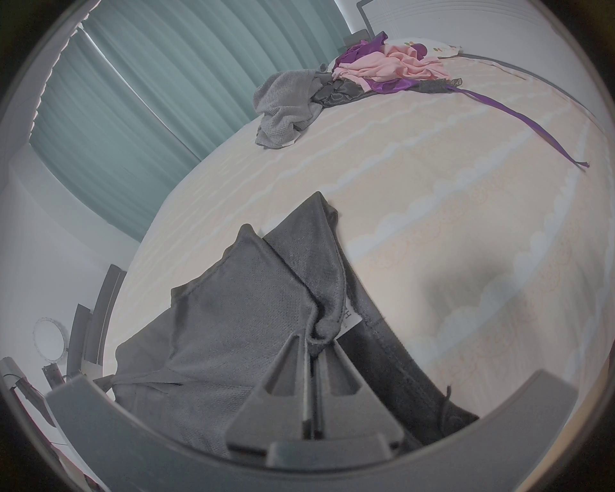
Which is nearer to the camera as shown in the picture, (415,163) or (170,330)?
(415,163)

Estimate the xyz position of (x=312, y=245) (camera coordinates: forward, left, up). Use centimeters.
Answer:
(12.0, -0.4, 0.1)

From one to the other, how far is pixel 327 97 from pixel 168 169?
5.817 ft

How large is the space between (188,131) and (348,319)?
5.908ft

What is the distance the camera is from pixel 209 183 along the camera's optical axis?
42.4 cm

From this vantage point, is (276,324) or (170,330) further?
(170,330)

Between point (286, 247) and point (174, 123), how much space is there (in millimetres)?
1784

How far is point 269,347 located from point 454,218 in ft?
0.493

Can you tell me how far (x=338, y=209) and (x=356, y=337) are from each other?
10.1 cm

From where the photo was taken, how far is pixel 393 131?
0.549 feet

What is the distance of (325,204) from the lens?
133 mm

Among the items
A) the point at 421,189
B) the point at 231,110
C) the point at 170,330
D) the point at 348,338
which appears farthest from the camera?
the point at 231,110

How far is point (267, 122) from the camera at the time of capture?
256 millimetres

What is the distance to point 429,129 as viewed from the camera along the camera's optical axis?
0.466 ft

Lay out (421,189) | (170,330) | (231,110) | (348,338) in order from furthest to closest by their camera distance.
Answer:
(231,110) → (170,330) → (421,189) → (348,338)

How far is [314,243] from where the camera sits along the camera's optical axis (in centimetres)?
12.0

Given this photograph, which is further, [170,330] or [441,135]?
[170,330]

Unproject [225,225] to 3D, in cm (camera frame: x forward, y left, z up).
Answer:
(22.2, 11.6, 2.9)

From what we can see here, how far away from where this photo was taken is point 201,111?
1003 mm

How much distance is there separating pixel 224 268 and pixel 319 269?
102 millimetres

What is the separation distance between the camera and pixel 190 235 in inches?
11.28

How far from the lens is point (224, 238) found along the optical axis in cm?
20.7

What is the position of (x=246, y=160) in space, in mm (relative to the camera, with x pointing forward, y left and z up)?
(349, 140, 199)
